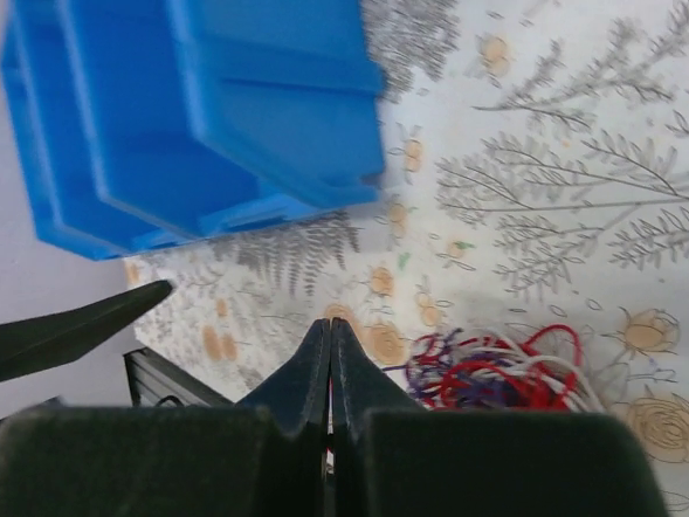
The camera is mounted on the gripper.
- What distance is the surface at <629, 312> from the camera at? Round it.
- ~18 cm
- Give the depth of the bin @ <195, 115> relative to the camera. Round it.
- ~18 cm
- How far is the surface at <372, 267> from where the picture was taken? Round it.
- ~28 cm
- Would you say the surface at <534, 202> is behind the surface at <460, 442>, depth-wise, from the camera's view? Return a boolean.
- true
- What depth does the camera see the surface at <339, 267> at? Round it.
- ~31 cm
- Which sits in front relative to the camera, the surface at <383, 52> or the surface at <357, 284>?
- the surface at <383, 52>
